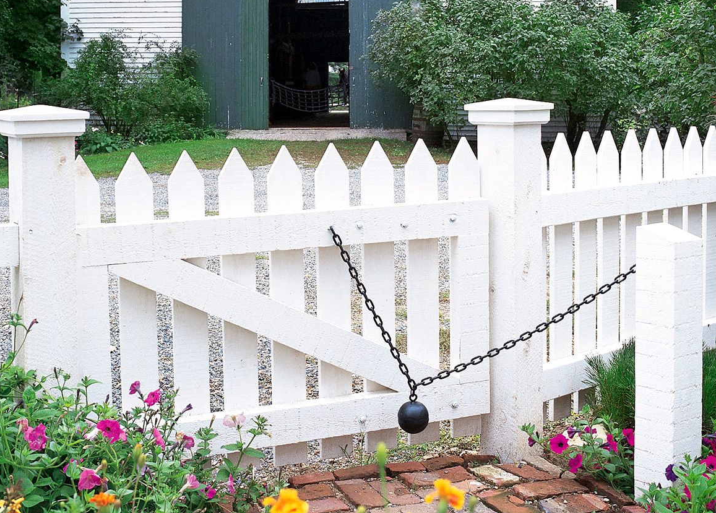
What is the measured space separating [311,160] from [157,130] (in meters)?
3.66

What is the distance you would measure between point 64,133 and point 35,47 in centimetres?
1587

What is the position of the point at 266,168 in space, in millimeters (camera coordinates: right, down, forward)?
(-1198, -1150, 12518)

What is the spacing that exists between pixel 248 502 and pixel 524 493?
91 centimetres

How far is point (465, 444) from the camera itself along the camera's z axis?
12.5 ft

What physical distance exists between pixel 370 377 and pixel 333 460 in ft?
1.53

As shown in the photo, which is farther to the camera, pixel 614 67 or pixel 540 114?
pixel 614 67

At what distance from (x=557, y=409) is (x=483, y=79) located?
1085cm

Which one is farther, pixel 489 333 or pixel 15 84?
pixel 15 84

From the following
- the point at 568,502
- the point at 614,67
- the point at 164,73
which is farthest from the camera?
the point at 164,73

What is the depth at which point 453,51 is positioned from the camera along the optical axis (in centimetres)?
1422

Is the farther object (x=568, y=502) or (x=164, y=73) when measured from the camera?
(x=164, y=73)

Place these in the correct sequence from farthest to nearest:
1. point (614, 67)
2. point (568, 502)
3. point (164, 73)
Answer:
point (164, 73)
point (614, 67)
point (568, 502)

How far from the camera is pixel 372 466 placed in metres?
3.30

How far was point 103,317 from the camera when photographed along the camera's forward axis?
289 cm

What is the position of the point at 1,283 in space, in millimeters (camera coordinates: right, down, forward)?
(-2471, 184, 6642)

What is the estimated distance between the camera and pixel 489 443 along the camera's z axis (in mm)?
3650

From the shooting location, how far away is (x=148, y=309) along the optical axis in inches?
119

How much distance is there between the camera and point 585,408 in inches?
156

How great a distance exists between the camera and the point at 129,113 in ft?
53.2

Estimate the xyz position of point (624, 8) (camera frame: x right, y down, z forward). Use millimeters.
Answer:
(7615, -7070, 27279)

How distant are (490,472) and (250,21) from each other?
48.8 feet

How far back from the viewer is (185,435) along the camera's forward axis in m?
2.81
